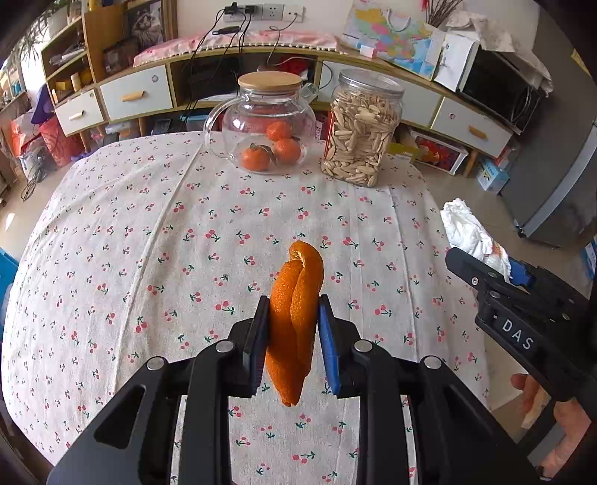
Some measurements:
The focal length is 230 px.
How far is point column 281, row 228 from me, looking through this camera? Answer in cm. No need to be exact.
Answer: Approximately 26cm.
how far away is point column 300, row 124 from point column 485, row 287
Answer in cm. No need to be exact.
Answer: Approximately 27cm.
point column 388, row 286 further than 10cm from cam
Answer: Yes.
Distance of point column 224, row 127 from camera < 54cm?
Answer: Yes.
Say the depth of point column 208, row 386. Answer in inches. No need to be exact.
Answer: Approximately 2in.
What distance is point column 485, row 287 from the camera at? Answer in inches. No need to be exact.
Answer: Approximately 4in.
